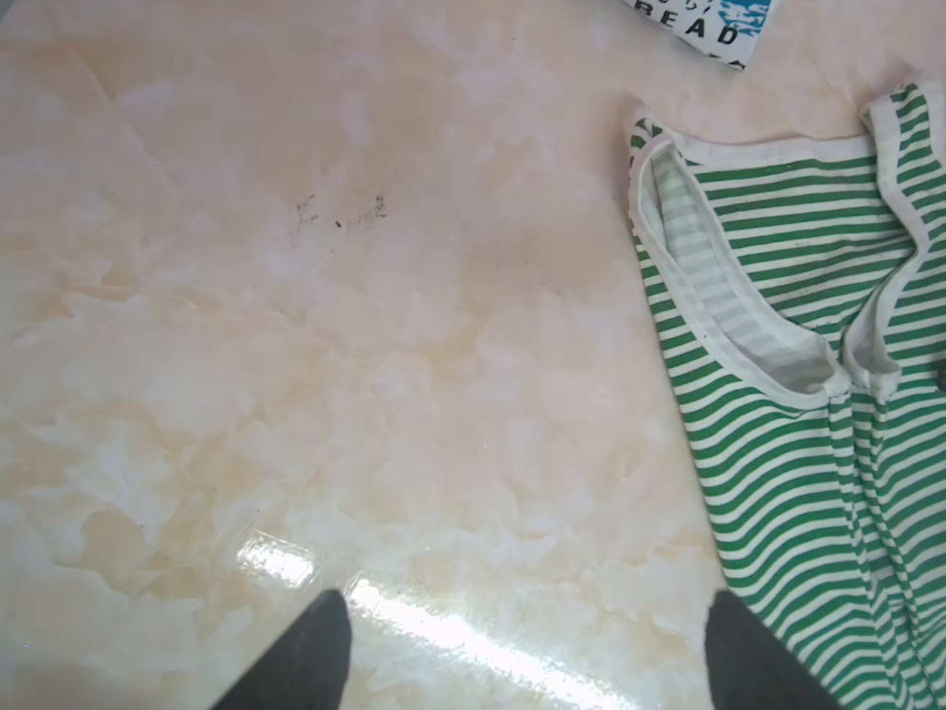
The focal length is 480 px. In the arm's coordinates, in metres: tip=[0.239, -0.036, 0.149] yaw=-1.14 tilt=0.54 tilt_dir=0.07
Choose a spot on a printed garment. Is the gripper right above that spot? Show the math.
Printed garment: at (806, 257)
Where the gripper would land: (459, 468)
Error right in the image ~ 0.197 m
Error up in the image ~ 0.104 m
Image right, in the arm's axes = (cos(yaw), sin(yaw)) = (cos(-1.14), sin(-1.14)) = (0.418, -0.909)
Image up, in the arm's axes = (-sin(yaw), cos(yaw)) = (0.909, 0.418)
Move = error right * image right + error up * image up = 0.197 * (0.418, -0.909) + 0.104 * (0.909, 0.418) = (0.177, -0.136) m
New position = tip + move = (0.239, -0.036) + (0.177, -0.136) = (0.416, -0.172) m
Distance to move = sqrt(0.177**2 + (-0.136)**2) = 0.223 m
Lined up (within 0.02 m)? 0.223 >= 0.02, so no
